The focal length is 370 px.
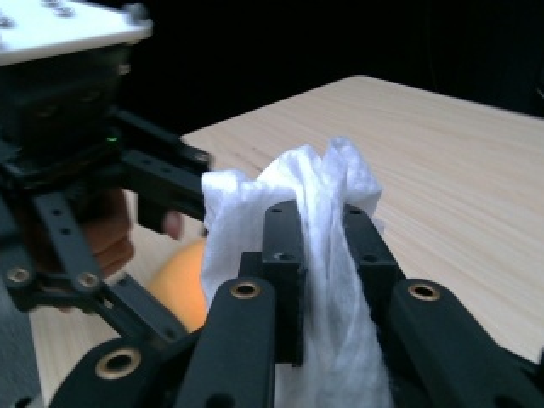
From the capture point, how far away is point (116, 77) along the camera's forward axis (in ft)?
0.522

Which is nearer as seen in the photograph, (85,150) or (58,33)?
(58,33)

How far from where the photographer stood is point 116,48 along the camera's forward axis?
15.3 centimetres

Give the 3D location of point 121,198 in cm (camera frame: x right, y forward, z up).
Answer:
(-8.5, 21.0, 0.3)

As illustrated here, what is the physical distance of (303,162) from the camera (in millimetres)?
119

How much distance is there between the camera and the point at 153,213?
0.208 m

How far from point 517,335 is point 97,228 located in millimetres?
265

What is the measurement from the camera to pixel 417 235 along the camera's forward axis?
323 mm

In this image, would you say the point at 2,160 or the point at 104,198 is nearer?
the point at 2,160

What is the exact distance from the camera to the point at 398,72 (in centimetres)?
138.4

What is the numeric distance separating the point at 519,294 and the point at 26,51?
0.315 meters

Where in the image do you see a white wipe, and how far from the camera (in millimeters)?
(315, 255), 85 millimeters

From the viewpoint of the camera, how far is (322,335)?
0.077m

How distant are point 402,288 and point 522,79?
1718 millimetres

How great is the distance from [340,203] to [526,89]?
1.709 meters

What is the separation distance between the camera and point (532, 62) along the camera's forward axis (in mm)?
1374

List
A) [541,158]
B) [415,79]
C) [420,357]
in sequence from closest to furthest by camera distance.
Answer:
[420,357] → [541,158] → [415,79]

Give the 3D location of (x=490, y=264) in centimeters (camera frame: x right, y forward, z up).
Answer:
(17.1, 28.7, -4.7)
